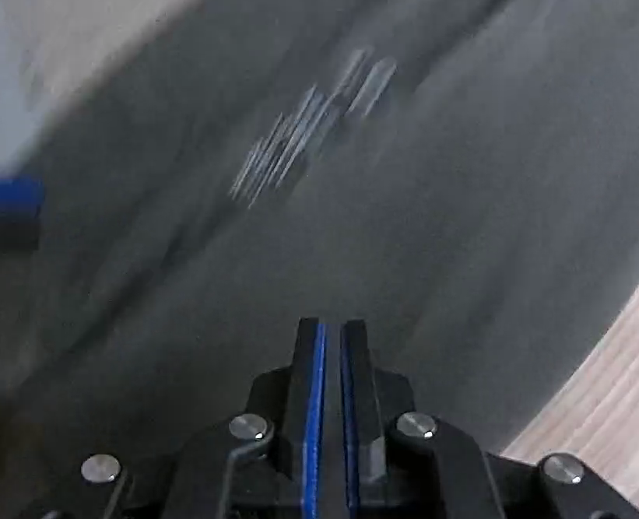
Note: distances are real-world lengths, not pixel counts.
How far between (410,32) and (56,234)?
7.42 inches

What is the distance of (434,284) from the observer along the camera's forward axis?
16.0 centimetres

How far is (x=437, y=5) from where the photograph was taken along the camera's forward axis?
18.9cm

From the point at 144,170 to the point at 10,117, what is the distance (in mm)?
137

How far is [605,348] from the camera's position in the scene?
0.461 ft

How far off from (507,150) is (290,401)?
0.414ft

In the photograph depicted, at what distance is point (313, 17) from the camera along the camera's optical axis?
0.204 m

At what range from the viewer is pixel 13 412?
0.180 m

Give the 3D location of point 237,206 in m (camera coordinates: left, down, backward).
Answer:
(0.032, -0.021, -0.187)

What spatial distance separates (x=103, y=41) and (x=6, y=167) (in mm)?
95

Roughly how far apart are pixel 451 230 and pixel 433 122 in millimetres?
45

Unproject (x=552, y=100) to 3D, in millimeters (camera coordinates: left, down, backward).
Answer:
(-92, -61, -166)

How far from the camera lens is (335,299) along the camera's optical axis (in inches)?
6.58

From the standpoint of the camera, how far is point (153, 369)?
17.5 centimetres

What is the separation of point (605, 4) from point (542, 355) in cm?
16.1

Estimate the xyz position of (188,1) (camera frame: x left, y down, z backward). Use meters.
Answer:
(0.074, -0.141, -0.232)

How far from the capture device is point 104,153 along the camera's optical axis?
0.697ft

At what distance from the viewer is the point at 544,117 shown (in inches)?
6.50

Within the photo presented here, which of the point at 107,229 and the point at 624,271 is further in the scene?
the point at 107,229
